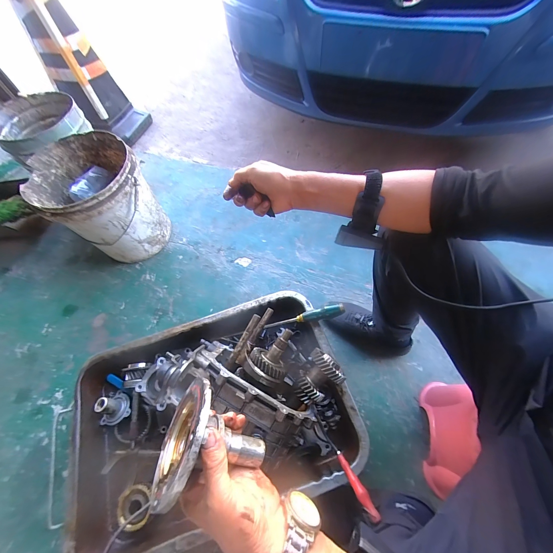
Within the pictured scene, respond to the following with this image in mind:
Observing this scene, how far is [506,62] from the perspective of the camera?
0.755 metres

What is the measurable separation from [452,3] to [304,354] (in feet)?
3.544

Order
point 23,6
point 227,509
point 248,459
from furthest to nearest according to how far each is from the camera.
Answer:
point 23,6
point 248,459
point 227,509

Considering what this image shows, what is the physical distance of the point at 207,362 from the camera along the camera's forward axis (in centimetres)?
53.3

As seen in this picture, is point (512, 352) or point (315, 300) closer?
point (512, 352)

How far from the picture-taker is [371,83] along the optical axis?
87.2 cm

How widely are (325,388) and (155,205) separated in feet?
2.504

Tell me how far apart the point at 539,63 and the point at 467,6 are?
0.273m

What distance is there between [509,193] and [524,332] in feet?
0.693

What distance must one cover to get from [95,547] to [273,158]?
1475 millimetres

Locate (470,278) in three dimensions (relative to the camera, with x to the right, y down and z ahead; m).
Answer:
(0.282, 0.003, 0.374)

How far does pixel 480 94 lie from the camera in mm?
821

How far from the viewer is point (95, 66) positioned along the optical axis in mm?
1131

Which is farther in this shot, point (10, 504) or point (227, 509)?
point (10, 504)

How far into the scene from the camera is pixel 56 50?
3.381ft

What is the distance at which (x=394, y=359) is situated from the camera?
0.712 m

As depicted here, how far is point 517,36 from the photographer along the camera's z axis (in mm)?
708

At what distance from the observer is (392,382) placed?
0.692 m

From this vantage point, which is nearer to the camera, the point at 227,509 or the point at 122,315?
the point at 227,509

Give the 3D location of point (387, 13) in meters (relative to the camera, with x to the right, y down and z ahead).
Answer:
(0.345, -0.816, 0.799)

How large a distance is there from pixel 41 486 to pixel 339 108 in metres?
1.471

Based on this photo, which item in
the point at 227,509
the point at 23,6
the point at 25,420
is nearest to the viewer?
the point at 227,509

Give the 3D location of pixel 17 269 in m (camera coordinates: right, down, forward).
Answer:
(-0.918, -0.026, 0.913)
